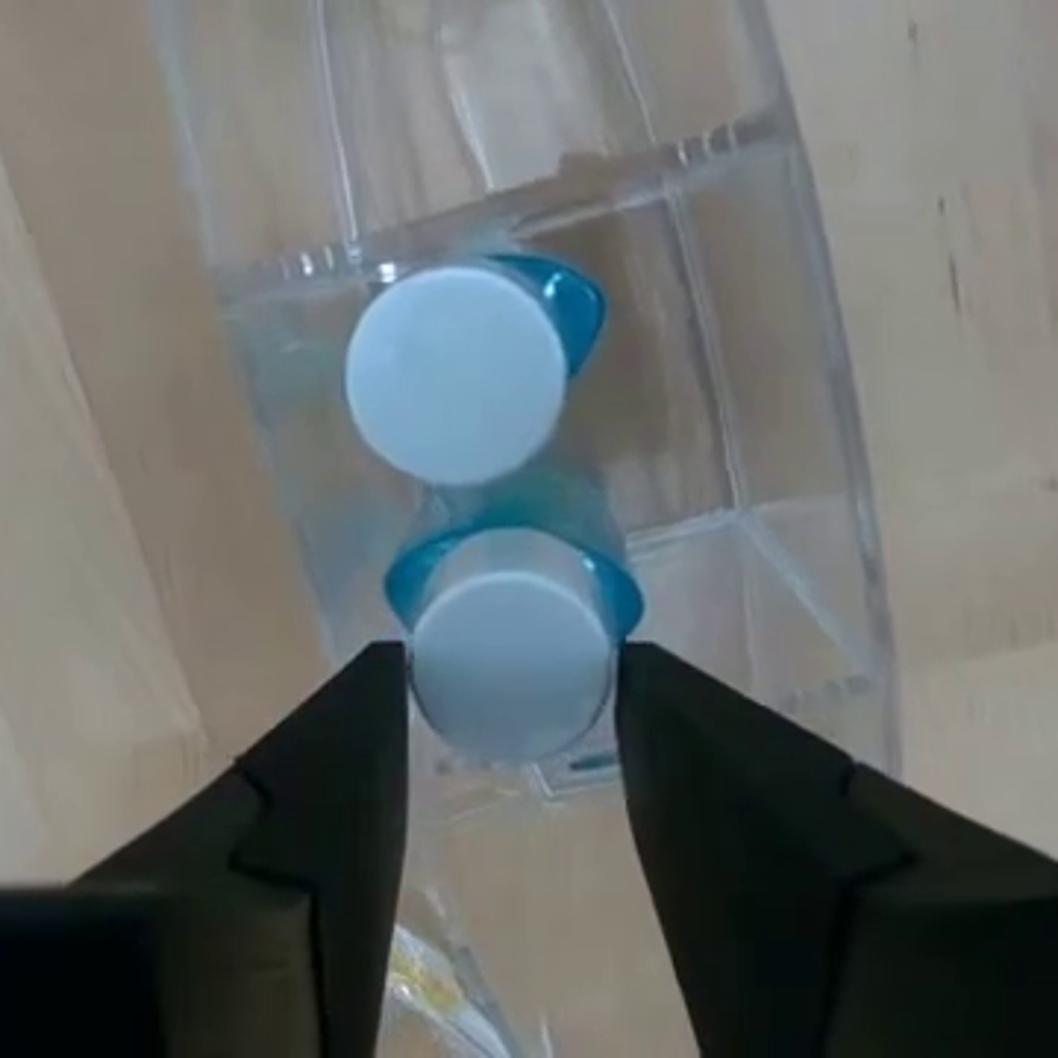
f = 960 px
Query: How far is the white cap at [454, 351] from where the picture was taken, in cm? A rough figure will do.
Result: Approx. 10 cm.
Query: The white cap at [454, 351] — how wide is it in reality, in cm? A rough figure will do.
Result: Approx. 2 cm.
